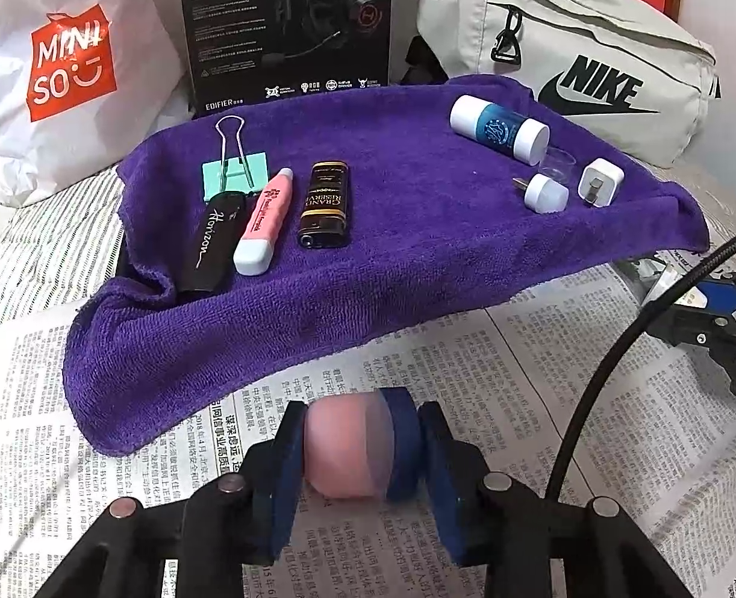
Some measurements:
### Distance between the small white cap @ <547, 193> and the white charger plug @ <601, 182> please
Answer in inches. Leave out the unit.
2.4

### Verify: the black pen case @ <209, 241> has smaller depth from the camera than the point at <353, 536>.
No

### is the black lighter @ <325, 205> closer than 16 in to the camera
Yes

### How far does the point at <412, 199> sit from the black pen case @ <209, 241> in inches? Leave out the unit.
4.5

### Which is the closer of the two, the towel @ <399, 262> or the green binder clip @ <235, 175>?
towel

